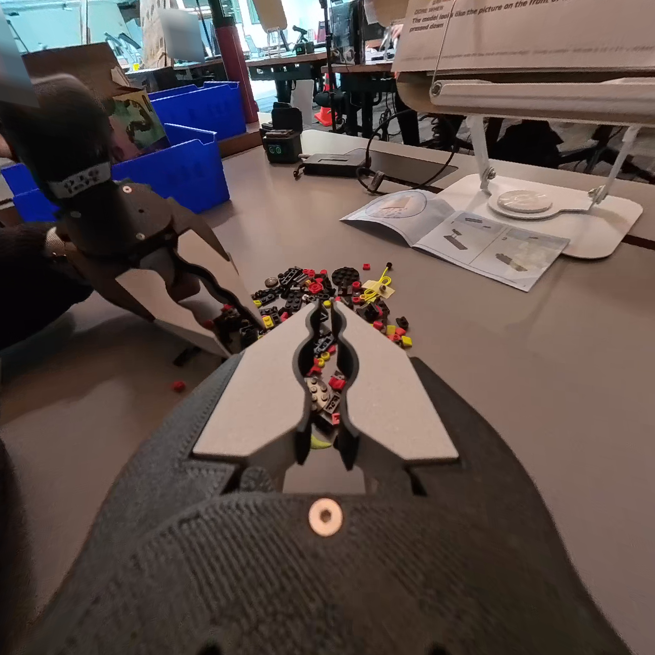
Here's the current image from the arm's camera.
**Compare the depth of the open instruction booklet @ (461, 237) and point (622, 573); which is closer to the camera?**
point (622, 573)

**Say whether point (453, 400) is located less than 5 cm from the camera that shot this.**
no

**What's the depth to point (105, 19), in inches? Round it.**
approximately 157 in

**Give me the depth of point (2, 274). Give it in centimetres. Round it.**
approximately 23 cm

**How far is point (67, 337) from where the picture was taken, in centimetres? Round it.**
approximately 30 cm

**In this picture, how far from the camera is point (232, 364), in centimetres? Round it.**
approximately 9 cm

